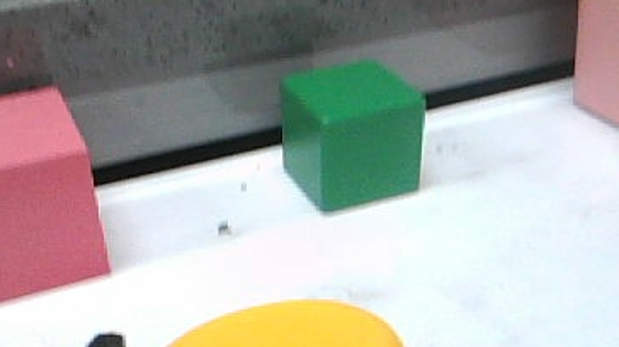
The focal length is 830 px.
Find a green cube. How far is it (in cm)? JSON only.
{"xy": [352, 118], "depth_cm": 34.5}
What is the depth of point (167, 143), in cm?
40.1
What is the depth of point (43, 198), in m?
0.304
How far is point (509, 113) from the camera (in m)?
0.445
